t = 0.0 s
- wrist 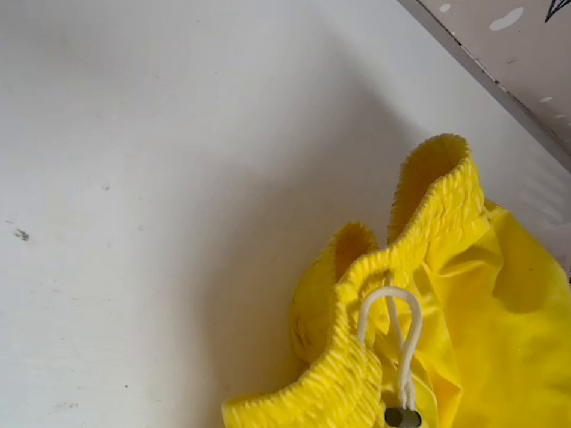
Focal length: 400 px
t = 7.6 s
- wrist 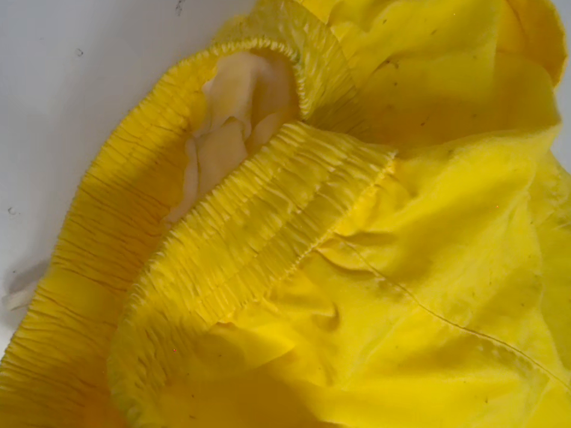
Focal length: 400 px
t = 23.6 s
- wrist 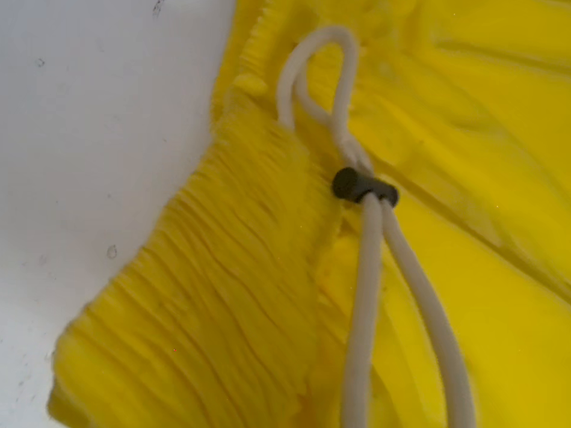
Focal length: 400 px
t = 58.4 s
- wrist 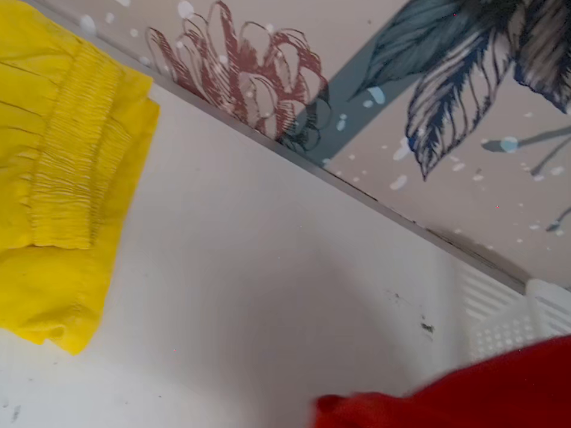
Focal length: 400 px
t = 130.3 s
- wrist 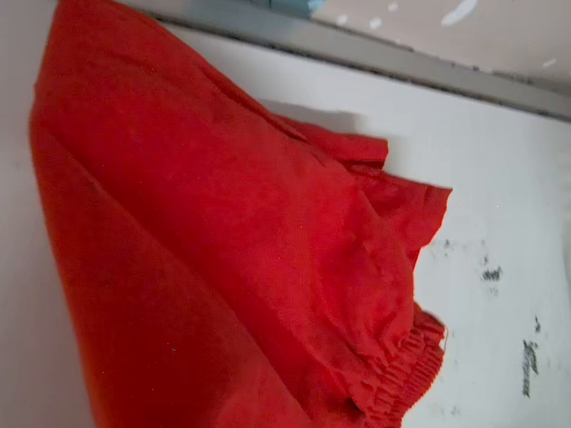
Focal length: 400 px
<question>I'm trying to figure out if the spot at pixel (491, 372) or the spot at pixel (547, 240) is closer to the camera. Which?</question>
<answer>the spot at pixel (491, 372)</answer>
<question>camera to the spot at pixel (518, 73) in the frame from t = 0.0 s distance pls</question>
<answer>about 0.559 metres</answer>
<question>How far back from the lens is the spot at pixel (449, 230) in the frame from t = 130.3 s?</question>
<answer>about 0.375 metres</answer>
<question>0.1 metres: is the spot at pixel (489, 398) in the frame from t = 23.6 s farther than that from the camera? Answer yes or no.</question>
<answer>yes</answer>
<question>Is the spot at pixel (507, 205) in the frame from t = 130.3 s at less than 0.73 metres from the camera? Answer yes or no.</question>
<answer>yes</answer>
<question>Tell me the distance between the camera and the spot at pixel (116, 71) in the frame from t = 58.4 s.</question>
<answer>about 0.379 metres</answer>
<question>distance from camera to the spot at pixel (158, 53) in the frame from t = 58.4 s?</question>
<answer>about 0.495 metres</answer>
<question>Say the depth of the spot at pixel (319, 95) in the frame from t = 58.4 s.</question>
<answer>about 0.561 metres</answer>
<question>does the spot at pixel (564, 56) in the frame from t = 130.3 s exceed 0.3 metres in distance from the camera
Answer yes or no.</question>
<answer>yes</answer>
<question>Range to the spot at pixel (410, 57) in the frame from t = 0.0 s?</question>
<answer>about 0.410 metres</answer>
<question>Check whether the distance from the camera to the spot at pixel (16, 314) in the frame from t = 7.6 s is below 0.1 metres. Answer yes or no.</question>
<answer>no</answer>
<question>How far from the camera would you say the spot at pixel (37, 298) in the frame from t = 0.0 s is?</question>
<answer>about 0.175 metres</answer>
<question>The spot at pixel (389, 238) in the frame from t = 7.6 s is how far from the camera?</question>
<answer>about 0.181 metres</answer>
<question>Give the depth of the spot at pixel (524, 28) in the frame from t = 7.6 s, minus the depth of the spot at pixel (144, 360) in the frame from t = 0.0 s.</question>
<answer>0.068 metres</answer>
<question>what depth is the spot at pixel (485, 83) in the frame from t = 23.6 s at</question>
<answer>about 0.236 metres</answer>
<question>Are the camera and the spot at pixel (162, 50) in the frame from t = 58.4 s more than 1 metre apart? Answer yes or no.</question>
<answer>no</answer>
